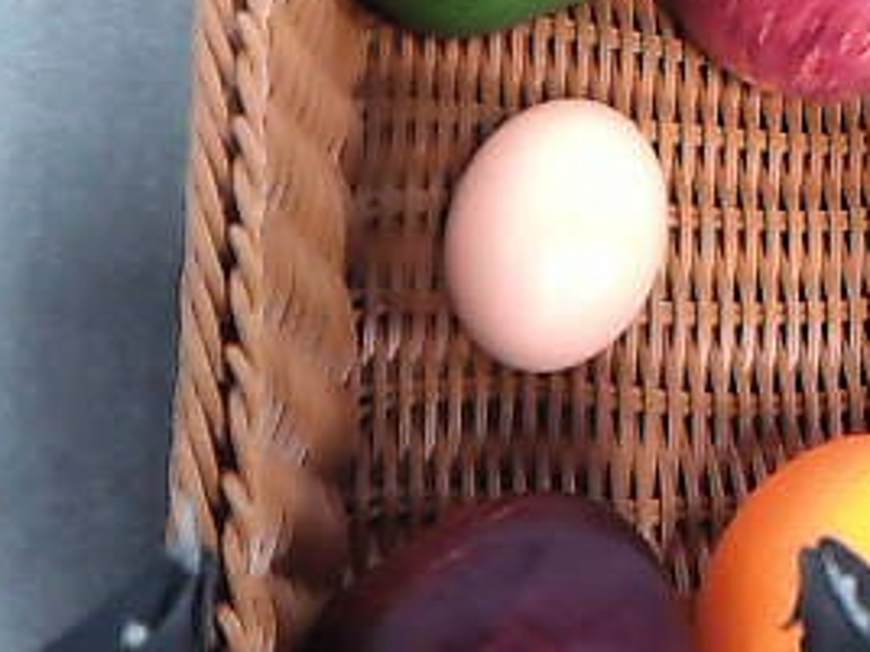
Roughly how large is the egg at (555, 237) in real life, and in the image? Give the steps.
Physical span ~ 5.5 cm
Edge pixels: (547, 369), (564, 101)
Span in pixels = sqrt((564 - 547)**2 + (369 - 101)**2) = 269 px
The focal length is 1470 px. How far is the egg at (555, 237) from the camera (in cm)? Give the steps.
Distance from the camera = focal length * physical span / span in pixels = 1470 * 5.5 / 269 = 30.1 cm
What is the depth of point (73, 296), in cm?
30.6
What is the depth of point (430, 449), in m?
0.298
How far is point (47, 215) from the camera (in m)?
0.312
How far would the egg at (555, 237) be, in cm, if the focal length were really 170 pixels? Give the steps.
Distance from the camera = focal length * physical span / span in pixels = 170 * 5.5 / 269 = 3.5 cm
